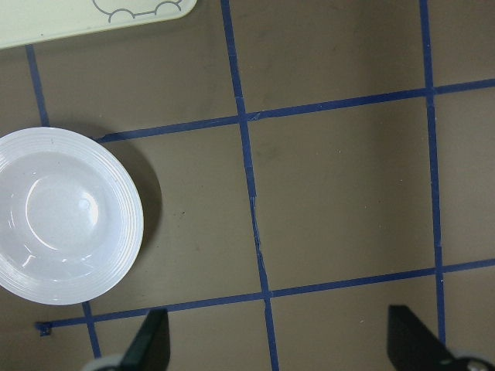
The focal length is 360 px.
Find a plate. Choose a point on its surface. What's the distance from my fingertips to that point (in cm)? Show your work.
Where the fingertips would meet: pixel (275, 314), depth ~ 16.0 cm
Plate: pixel (71, 210), depth ~ 46.8 cm
Ahead = object depth - fingertip depth = 46.8 - 16.0 = 30.8 cm
Right of the fingertips ~ -24.3 cm
Down from the fingertips ~ -2.5 cm
Total distance = sqrt(ahead**2 + right**2 + down**2) = sqrt(30.8**2 + (-24.3)**2 + (-2.5)**2) = 39.3 cm
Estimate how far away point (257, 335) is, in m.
0.508
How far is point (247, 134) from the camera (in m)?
0.462
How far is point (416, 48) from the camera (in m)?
0.447
